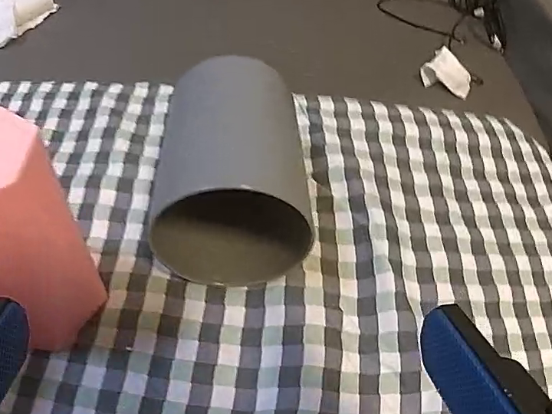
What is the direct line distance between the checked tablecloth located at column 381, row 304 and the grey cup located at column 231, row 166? 10 centimetres.
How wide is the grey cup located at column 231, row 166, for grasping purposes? 6 centimetres.
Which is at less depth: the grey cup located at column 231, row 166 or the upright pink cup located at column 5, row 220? The upright pink cup.
